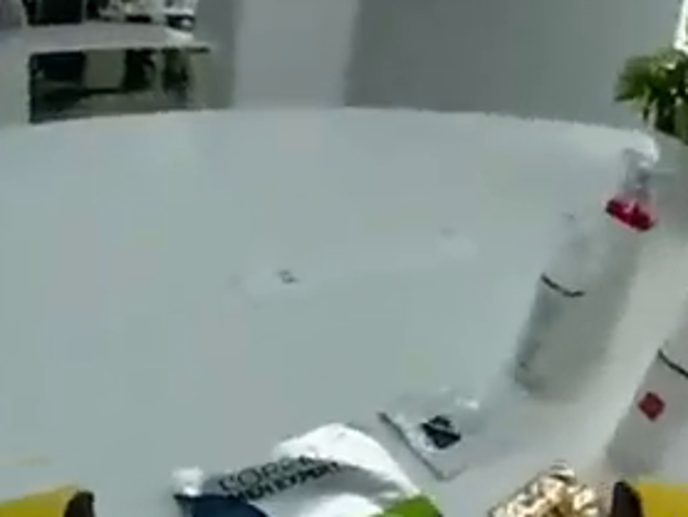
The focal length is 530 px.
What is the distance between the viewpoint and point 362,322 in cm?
23.2

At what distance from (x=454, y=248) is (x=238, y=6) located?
2.47 meters

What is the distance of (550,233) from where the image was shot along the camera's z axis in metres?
0.36

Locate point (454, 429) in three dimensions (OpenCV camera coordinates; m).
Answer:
(0.040, 0.062, 0.182)

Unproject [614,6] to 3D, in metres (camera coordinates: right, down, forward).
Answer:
(1.315, -1.219, 2.085)

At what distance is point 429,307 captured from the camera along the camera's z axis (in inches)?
9.88

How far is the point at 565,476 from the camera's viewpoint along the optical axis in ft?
0.54

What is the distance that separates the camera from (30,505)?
84mm

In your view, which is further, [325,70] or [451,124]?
[325,70]

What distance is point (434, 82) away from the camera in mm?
3064

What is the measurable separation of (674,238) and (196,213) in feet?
1.30

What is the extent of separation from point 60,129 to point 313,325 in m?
0.36

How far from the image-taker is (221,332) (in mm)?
213

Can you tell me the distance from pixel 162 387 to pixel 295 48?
2722 mm

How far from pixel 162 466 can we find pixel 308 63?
110.47 inches

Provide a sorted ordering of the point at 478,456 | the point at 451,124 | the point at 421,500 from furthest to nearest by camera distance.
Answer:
the point at 451,124 → the point at 478,456 → the point at 421,500

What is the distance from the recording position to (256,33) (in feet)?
8.12

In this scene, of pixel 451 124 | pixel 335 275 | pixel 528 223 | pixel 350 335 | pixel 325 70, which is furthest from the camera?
pixel 325 70

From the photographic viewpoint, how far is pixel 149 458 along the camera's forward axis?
0.15 m

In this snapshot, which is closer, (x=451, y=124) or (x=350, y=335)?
(x=350, y=335)

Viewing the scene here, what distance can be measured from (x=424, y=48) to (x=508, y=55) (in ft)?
2.07

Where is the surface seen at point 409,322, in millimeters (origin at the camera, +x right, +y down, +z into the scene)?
(30, 29, 237)
